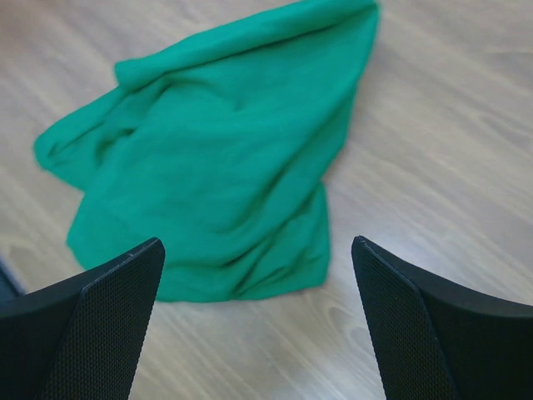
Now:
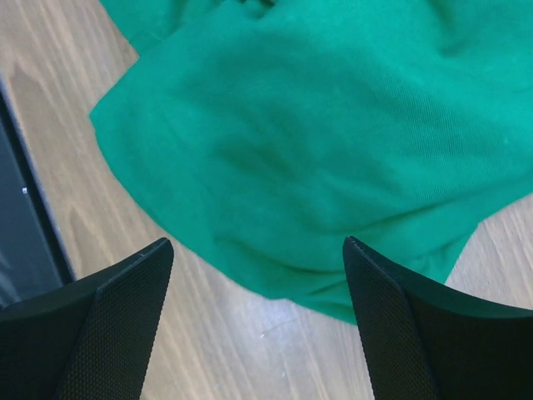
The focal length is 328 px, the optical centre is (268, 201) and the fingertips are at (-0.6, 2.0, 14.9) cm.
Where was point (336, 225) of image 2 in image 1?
[230, 222]
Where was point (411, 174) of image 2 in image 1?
[247, 170]
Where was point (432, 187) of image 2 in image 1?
[262, 170]
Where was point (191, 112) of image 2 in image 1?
[121, 200]
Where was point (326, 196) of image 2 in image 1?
[214, 207]
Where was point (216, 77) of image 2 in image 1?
[125, 174]
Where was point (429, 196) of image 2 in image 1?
[264, 176]
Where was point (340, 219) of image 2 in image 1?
[230, 217]
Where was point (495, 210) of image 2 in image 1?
[321, 170]
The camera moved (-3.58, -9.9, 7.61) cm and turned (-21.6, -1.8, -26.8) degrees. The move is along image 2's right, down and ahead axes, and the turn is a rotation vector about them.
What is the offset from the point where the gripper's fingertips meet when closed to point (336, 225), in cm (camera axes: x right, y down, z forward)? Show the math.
Same point in image 1: (230, 222)
Lens distortion: small
With the camera's turn undone = (230, 222) rotated by (21.6, 1.8, 26.8) degrees = (262, 81)
Disparity in y = 81 - 225 = -144 px
Pixels from centre = 81 - 201 = -120 px
Depth = (focal length × move down - pixels from centre × move ahead) / disparity = (328 × (-9.9) - (-120) × 7.61) / (-144) = (-3247.2 - (-913.2)) / (-144) = -2334 / (-144) = 16.2 cm
Right of the camera = (x - centre x) × depth / focal length = (336 - 268) × 16.2 / 328 = 3.4 cm
Down from the camera = (y - centre y) × depth / focal length = (225 - 201) × 16.2 / 328 = 1.2 cm
Offset = (right, down, depth) - fingertips = (3.4, 1.2, 16.2) - (-0.6, 2.0, 14.9) = (4.0, -0.8, 1.3) cm
Is that point where the fingertips would close? maybe
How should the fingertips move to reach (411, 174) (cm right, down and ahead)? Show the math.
Same point in image 1: (247, 170)
Lens distortion: small
With the camera's turn undone = (247, 170) rotated by (21.6, 1.8, 26.8) degrees = (304, 34)
Disparity in y = 34 - 174 = -140 px
Pixels from centre = 34 - 201 = -167 px
Depth = (focal length × move down - pixels from centre × move ahead) / disparity = (328 × (-9.9) - (-167) × 7.61) / (-140) = (-3247.2 - (-1270.87)) / (-140) = -1976.33 / (-140) = 14.1 cm
Right of the camera = (x - centre x) × depth / focal length = (411 - 268) × 14.1 / 328 = 6.1 cm
Down from the camera = (y - centre y) × depth / focal length = (174 - 201) × 14.1 / 328 = -1.2 cm
Offset = (right, down, depth) - fingertips = (6.1, -1.2, 14.1) - (-0.6, 2.0, 14.9) = (6.7, -3.2, -0.8) cm
Is that point where the fingertips would close? no
